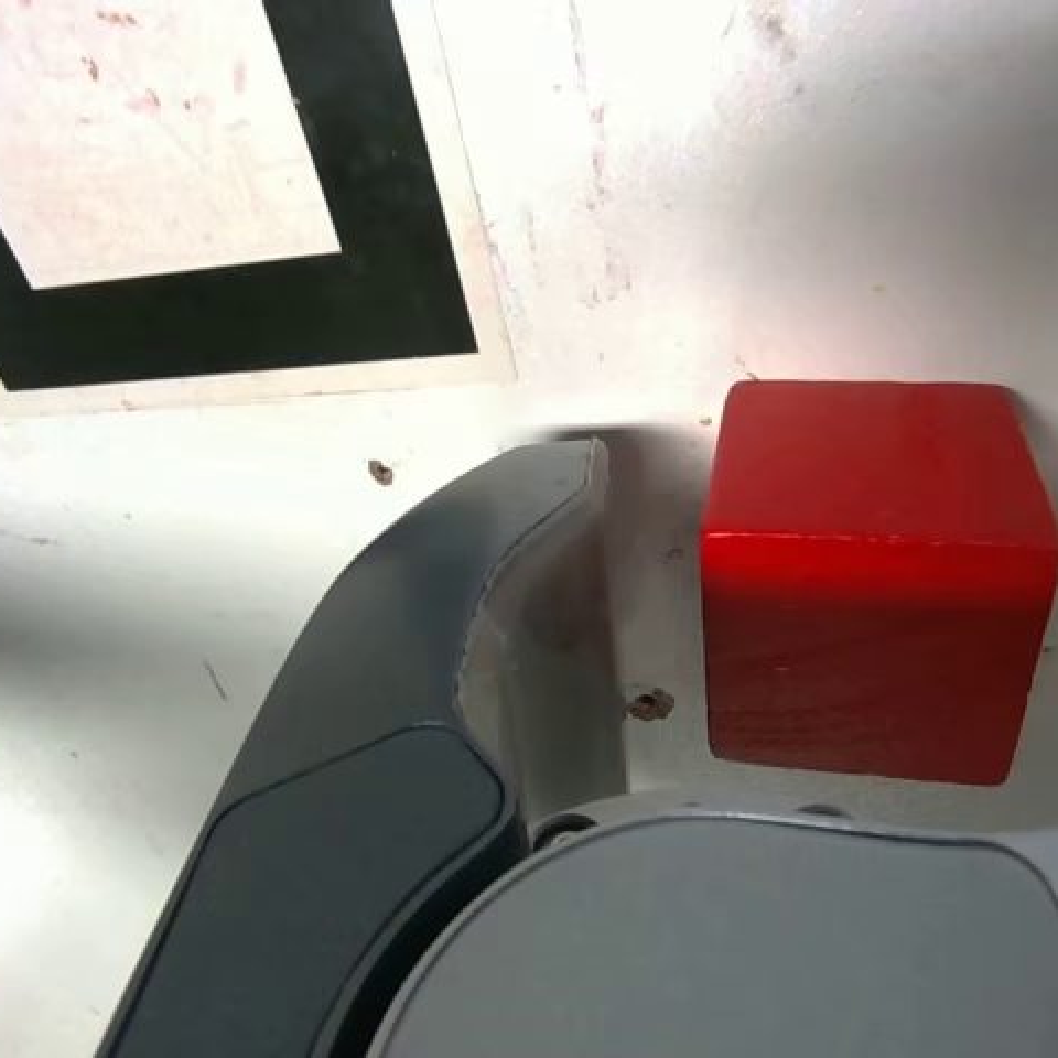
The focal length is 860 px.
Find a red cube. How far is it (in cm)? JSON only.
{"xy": [880, 574], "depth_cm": 10.0}
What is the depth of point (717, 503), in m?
0.108
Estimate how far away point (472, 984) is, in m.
0.054
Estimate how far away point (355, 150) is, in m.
0.124
